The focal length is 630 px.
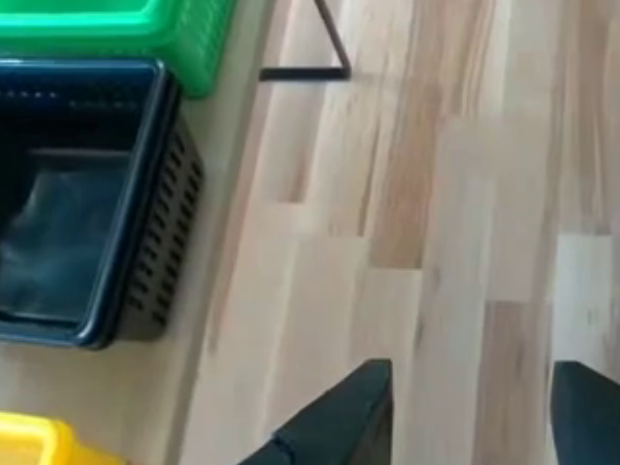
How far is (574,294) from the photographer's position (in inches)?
15.00

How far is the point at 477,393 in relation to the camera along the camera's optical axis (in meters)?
0.377

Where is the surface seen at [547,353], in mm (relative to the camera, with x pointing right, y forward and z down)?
(148, 373, 75)

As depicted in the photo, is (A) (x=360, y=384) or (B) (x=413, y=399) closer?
(A) (x=360, y=384)

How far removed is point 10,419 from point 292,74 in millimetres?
357

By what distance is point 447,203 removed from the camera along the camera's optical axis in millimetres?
434

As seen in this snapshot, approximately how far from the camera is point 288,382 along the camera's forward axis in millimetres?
420

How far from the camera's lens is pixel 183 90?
324mm

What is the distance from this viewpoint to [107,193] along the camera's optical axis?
321 millimetres

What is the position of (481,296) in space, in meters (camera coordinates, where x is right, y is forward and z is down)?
(0.112, 0.401, 0.042)

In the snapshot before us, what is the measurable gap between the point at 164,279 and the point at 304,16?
0.328 m

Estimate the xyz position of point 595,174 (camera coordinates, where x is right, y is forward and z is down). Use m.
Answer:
(0.195, 0.408, -0.041)

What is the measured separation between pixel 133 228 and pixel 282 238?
22.4 centimetres

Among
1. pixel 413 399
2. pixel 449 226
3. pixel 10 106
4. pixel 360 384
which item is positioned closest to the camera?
pixel 360 384

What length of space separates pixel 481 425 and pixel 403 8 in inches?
13.01

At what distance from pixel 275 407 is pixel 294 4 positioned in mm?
329

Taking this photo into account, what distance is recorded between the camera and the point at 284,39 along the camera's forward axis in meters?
0.534

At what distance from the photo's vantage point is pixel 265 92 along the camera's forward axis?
520 mm

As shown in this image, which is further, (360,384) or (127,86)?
(127,86)

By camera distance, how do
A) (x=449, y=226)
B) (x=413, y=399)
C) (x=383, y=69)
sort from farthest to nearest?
1. (x=383, y=69)
2. (x=449, y=226)
3. (x=413, y=399)

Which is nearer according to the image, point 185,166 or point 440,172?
point 185,166

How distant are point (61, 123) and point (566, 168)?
0.999ft

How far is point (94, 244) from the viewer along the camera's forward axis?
31.4 centimetres
